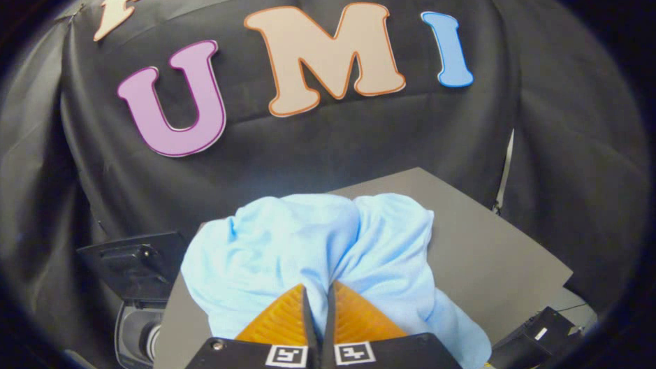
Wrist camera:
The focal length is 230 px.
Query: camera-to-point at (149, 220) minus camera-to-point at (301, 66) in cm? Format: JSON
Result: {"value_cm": 11.3}
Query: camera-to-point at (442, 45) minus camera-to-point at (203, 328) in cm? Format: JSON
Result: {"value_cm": 28.0}
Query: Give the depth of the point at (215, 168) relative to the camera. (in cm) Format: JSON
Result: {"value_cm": 53.5}
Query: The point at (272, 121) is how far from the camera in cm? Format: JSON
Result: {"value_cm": 50.2}
